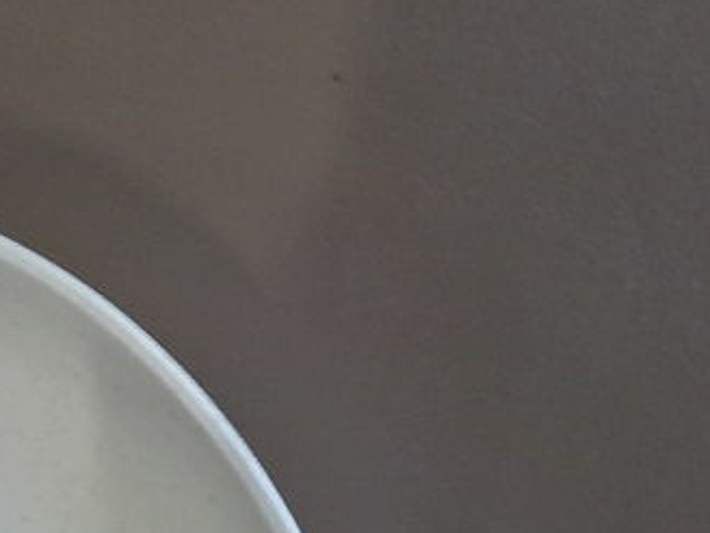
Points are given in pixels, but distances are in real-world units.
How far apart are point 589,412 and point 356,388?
37 millimetres

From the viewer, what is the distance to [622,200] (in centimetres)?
15.8

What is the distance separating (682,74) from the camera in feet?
0.509

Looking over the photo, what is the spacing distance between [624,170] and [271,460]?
0.075 meters

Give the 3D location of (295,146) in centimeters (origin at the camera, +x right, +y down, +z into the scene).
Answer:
(-1.0, -2.0, 16.7)

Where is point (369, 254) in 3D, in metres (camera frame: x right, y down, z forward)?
(0.002, -0.002, 0.165)

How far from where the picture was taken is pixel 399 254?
0.164m

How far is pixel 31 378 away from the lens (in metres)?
0.171

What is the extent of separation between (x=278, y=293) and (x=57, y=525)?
5.7cm

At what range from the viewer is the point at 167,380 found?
168 millimetres

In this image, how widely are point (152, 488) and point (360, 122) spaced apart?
0.234ft

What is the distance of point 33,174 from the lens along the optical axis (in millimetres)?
176

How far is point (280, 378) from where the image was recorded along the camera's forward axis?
0.169 m

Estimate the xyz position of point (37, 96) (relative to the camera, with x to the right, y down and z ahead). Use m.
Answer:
(-0.056, -0.030, 0.175)

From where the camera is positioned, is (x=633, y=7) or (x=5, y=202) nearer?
(x=633, y=7)

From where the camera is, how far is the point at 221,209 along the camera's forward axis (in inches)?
6.68

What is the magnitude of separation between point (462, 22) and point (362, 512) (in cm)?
8.2

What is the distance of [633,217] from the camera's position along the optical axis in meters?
0.157

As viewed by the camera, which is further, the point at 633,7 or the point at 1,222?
the point at 1,222

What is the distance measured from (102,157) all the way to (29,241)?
0.021 m
